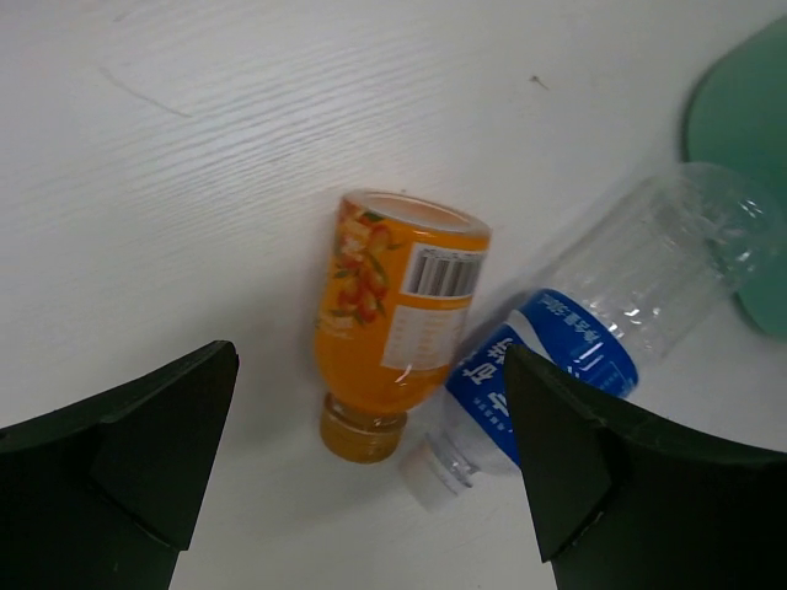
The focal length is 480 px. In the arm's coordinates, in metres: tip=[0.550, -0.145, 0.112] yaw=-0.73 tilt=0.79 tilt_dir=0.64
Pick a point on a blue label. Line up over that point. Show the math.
Blue label: at (558, 328)
Where the gripper would land: (351, 332)
Error right in the image ≈ 0.093 m
Error up in the image ≈ -0.004 m
Image right, in the arm's axes = (cos(yaw), sin(yaw)) = (cos(-0.73), sin(-0.73)) = (0.745, -0.667)
Image up, in the arm's axes = (-sin(yaw), cos(yaw)) = (0.667, 0.745)
Move = error right × image right + error up × image up = 0.093 × (0.745, -0.667) + (-0.004) × (0.667, 0.745) = (0.067, -0.065) m
Target = tip + move = (0.550, -0.145) + (0.067, -0.065) = (0.617, -0.210) m
Distance to move = √(0.067² + (-0.065)²) = 0.093 m
Lined up before moving (within 0.02 m)? 0.093 ≥ 0.02, so no
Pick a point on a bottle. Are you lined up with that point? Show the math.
Bottle: at (692, 234)
Where the gripper would land: (351, 332)
Error right in the image ≈ 0.172 m
Error up in the image ≈ 0.039 m
Image right, in the arm's axes = (cos(yaw), sin(yaw)) = (cos(-0.73), sin(-0.73)) = (0.745, -0.667)
Image up, in the arm's axes = (-sin(yaw), cos(yaw)) = (0.667, 0.745)
Move = error right × image right + error up × image up = 0.172 × (0.745, -0.667) + 0.039 × (0.667, 0.745) = (0.154, -0.086) m
Target = tip + move = (0.550, -0.145) + (0.154, -0.086) = (0.704, -0.231) m
Distance to move = √(0.154² + (-0.086)²) = 0.176 m
Lined up (within 0.02 m)? 0.176 ≥ 0.02, so no
